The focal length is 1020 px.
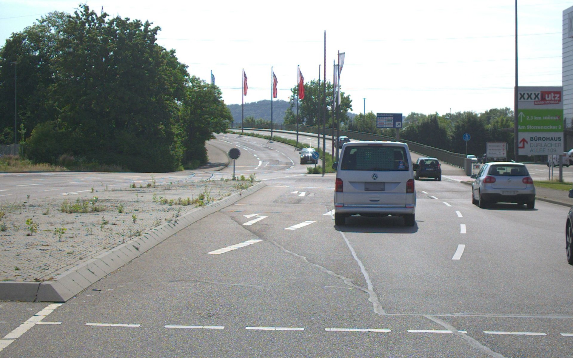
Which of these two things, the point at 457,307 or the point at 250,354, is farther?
the point at 457,307

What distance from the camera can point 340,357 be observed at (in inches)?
310

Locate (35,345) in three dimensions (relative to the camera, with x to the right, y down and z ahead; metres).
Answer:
(-1.98, 1.33, 8.10)

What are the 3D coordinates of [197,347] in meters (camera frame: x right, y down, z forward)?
(-0.70, 1.37, 8.18)

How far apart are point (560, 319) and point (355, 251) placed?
23.3 feet

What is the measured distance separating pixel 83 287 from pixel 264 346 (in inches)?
133

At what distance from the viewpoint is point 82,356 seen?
7.73m

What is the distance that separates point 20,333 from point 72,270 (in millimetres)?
3288

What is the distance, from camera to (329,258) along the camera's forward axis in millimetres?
15450

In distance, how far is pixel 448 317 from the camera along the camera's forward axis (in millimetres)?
9916

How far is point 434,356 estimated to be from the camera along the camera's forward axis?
7925mm

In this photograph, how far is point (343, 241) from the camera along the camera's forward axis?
1904 cm

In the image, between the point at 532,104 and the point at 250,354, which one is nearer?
the point at 250,354

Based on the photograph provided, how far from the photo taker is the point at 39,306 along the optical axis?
33.1 ft

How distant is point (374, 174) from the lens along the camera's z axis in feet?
72.8

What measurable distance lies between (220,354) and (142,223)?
12492mm

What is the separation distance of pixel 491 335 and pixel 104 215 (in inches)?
568

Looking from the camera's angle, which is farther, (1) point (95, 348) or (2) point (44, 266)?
(2) point (44, 266)

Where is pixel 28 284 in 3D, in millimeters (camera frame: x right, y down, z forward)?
(-2674, 1134, 10680)

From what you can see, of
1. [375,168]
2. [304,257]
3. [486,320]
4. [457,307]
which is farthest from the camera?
[375,168]

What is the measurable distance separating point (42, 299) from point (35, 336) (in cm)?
210

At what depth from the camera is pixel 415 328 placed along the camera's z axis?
912 centimetres

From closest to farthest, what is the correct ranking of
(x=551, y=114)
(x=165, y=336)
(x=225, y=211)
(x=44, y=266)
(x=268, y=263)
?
(x=165, y=336)
(x=44, y=266)
(x=268, y=263)
(x=225, y=211)
(x=551, y=114)
